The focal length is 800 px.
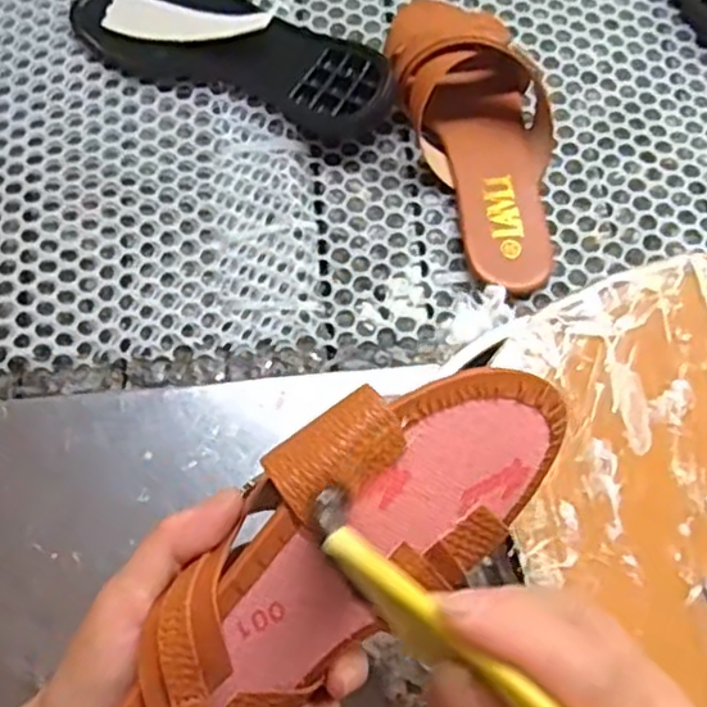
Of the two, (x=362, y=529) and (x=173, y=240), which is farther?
(x=173, y=240)

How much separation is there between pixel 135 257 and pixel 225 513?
0.30 metres

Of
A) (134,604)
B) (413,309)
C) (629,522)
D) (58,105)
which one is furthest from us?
(58,105)

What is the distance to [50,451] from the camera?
460 mm

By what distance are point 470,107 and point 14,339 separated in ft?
1.14

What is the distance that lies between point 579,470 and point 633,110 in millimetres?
318

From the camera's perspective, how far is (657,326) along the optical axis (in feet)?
1.34

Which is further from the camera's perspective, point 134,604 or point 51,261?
point 51,261

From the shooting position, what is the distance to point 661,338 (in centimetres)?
40.6

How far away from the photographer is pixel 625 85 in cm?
59.4

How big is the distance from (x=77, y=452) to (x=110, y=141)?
235 mm

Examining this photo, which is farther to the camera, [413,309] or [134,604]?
[413,309]

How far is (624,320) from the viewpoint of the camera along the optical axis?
0.41m

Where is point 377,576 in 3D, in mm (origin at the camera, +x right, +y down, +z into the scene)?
(7, 66, 233)

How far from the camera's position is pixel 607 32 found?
616 mm

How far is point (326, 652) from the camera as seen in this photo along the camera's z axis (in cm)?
28.2

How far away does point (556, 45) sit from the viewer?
61.1 cm

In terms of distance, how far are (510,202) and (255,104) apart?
0.19m

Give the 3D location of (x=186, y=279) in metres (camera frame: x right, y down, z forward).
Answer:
(-0.110, -0.049, 0.528)

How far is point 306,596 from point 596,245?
1.177ft

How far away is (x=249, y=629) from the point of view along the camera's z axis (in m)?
0.26

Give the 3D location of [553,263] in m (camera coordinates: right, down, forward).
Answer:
(0.131, -0.059, 0.529)

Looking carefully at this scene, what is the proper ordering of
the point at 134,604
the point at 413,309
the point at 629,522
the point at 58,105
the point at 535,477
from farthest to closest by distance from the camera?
the point at 58,105, the point at 413,309, the point at 629,522, the point at 535,477, the point at 134,604
